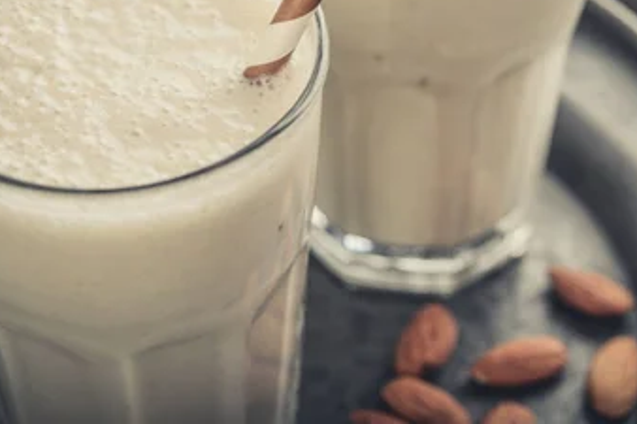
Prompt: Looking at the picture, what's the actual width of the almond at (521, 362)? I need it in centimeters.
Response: 1.1 centimeters

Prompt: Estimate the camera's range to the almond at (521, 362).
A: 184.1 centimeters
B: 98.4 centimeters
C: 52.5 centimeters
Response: C

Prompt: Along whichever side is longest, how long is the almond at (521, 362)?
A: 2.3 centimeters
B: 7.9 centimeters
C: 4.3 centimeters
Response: A

